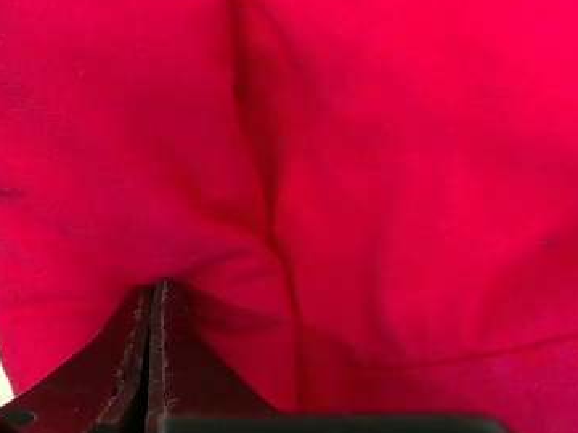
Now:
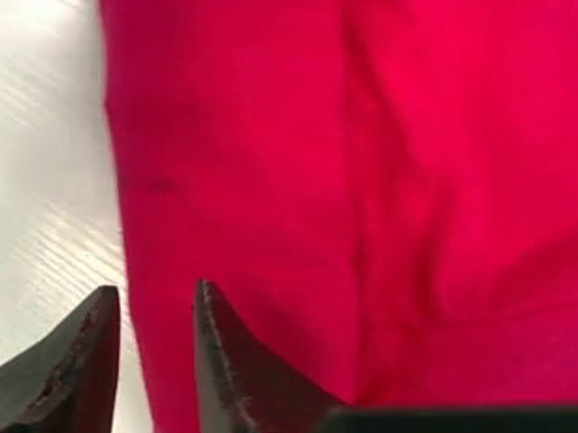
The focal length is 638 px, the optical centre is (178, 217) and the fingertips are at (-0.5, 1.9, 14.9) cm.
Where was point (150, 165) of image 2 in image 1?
out of view
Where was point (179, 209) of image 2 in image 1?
[31, 218]
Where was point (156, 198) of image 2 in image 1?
[2, 207]
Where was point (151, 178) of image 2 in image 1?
out of view
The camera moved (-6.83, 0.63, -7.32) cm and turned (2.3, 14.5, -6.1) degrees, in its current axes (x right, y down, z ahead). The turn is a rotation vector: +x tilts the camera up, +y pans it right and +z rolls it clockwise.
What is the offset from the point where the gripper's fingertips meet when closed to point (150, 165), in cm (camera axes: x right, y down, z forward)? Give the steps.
Match in image 1: out of view, so can't triangulate
Depth by eye ≈ 20.4 cm
Right of the camera = (x - centre x) * depth / focal length = (150 - 178) * 20.4 / 638 = -0.9 cm
Down from the camera = (y - centre y) * depth / focal length = (165 - 217) * 20.4 / 638 = -1.7 cm
Offset = (right, down, depth) - fingertips = (-0.9, -1.7, 20.4) - (-0.5, 1.9, 14.9) = (-0.4, -3.6, 5.5) cm
Between the fingers? no
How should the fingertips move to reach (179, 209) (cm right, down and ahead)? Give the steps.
Match in image 1: (31, 218)
Lens distortion: small
With the camera's turn undone = (31, 218) rotated by (-2.3, -14.5, 6.1) degrees = (-154, 219)
Parallax in x = -154 - 179 = -333 px
Pixels from centre = -154 - 178 = -332 px
Depth = (focal length * move right - pixels from centre * move ahead) / parallax = (638 * (-6.83) - (-332) * (-7.32)) / (-333) = (-4357.54 - 2430.24) / (-333) = -6787.78 / (-333) = 20.4 cm
Right of the camera = (x - centre x) * depth / focal length = (179 - 178) * 20.4 / 638 = 0.0 cm
Down from the camera = (y - centre y) * depth / focal length = (209 - 217) * 20.4 / 638 = -0.3 cm
Offset = (right, down, depth) - fingertips = (0.0, -0.3, 20.4) - (-0.5, 1.9, 14.9) = (0.5, -2.2, 5.5) cm
Between the fingers? no
